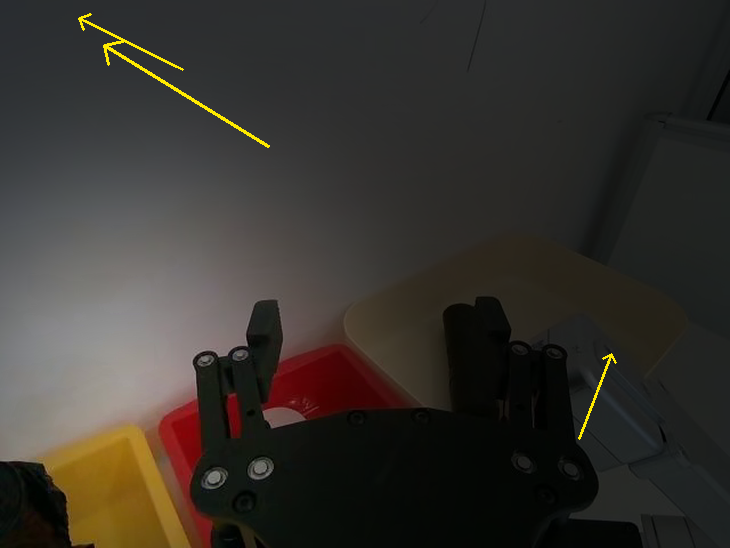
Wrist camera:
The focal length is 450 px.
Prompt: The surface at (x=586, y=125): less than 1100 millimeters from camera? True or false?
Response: true

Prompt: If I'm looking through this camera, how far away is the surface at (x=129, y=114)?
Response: 270 millimeters

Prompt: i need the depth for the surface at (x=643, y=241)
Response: 763 millimeters

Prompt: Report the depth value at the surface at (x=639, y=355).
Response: 535 millimeters

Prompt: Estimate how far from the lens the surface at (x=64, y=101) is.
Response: 245 millimeters

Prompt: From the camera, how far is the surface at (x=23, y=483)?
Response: 217 millimeters

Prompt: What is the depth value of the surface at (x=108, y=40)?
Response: 246 millimeters

